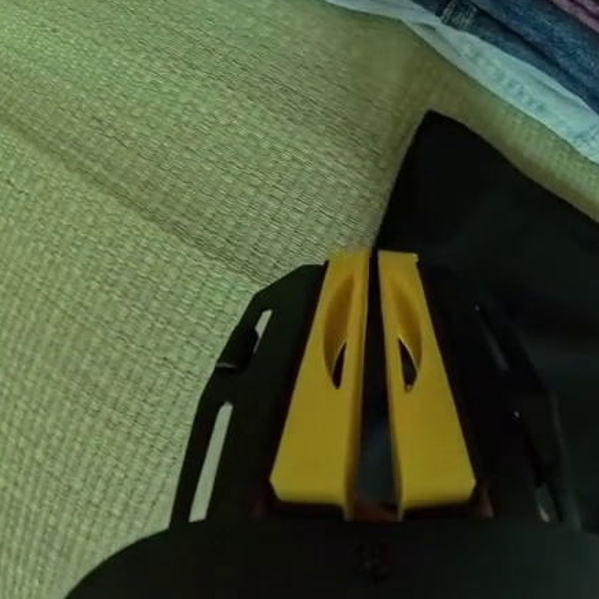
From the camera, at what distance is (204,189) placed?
290 mm

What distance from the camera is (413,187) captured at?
0.287 m

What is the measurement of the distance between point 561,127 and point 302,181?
24.5 cm

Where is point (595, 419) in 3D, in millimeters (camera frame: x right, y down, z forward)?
(279, 124, 292)

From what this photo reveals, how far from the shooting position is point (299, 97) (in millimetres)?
290

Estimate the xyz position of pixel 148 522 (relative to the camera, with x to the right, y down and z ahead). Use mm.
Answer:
(-133, 186, 288)

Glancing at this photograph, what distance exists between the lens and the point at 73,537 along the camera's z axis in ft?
0.935

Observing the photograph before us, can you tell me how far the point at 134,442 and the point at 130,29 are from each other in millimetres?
351

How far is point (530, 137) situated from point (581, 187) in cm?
7.4

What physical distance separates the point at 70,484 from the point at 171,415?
0.395ft

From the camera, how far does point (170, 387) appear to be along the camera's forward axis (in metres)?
0.288

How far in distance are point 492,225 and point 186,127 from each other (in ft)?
0.863

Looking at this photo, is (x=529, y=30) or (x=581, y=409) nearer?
(x=529, y=30)

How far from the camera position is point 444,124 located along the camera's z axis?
28.7cm

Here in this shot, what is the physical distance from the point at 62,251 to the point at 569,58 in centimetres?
42.0

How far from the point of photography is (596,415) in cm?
29.2

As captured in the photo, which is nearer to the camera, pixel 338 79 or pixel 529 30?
pixel 529 30

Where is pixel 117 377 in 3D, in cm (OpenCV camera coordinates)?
(-14.3, 6.2, 28.7)

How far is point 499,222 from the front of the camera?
0.286m

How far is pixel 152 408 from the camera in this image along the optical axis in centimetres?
28.8

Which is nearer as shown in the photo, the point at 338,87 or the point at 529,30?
the point at 529,30
